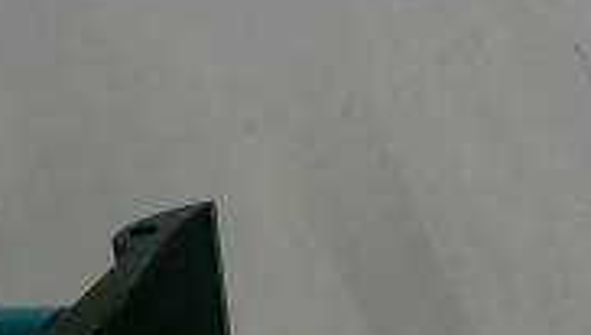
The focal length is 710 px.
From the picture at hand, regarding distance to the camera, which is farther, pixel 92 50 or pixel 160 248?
pixel 92 50

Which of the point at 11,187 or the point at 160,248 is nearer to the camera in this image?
the point at 160,248

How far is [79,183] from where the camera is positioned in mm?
211

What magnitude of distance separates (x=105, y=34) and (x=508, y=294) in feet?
0.447

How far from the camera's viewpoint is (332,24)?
20.8 cm

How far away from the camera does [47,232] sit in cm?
21.0

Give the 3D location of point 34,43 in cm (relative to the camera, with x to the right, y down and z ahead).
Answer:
(-7.1, -3.4, 21.5)

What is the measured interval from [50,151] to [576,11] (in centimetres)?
15.6

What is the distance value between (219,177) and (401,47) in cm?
6.4

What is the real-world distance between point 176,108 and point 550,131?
0.353 feet

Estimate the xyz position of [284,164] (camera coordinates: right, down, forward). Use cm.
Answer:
(-0.2, -0.1, 20.5)

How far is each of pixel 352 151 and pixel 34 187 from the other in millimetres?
88

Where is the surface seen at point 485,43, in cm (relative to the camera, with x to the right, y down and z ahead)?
(5.6, -3.6, 20.3)

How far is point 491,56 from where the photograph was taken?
0.202 metres

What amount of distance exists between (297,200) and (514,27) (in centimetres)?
8.1

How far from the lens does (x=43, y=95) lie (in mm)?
214

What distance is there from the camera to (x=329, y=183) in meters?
0.204

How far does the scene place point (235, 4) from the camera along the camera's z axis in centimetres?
21.1

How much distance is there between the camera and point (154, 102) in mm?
211

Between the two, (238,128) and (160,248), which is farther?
(238,128)

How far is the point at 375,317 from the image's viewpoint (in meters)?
0.199
